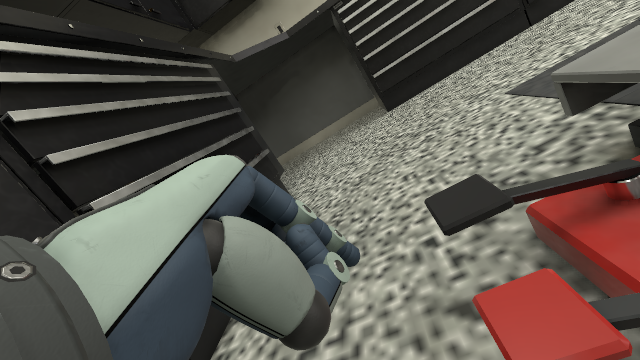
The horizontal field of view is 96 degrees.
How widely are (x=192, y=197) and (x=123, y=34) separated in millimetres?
1238

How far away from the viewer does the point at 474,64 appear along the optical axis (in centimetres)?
207.4

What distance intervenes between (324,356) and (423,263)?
26.4 centimetres

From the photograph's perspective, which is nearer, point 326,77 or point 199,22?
point 199,22

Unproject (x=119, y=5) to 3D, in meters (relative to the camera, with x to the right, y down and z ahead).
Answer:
(-1.241, -1.080, 1.787)

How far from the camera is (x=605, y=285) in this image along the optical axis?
1.113 ft

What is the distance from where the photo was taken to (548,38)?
155.2 centimetres

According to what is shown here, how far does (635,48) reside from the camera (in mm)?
455

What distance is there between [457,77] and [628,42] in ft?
5.459

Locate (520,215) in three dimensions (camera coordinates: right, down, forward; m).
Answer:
(0.388, 0.069, 0.558)

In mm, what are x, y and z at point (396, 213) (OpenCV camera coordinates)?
(223, 97, 840)

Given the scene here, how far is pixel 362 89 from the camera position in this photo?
2.985 m

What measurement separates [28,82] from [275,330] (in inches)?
33.54

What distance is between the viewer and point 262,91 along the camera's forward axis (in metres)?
3.083

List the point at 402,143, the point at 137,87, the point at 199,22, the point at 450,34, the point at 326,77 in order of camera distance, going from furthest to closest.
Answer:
the point at 326,77, the point at 199,22, the point at 450,34, the point at 402,143, the point at 137,87

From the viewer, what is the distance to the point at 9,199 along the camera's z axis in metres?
0.508

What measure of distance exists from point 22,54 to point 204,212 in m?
0.929

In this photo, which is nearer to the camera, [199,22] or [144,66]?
[144,66]

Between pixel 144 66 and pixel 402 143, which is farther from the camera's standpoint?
pixel 402 143

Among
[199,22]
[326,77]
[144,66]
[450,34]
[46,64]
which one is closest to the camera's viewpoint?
[46,64]

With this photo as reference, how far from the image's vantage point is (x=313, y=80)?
3.000m

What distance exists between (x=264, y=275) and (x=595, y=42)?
5.245 feet

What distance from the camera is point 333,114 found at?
309.4cm
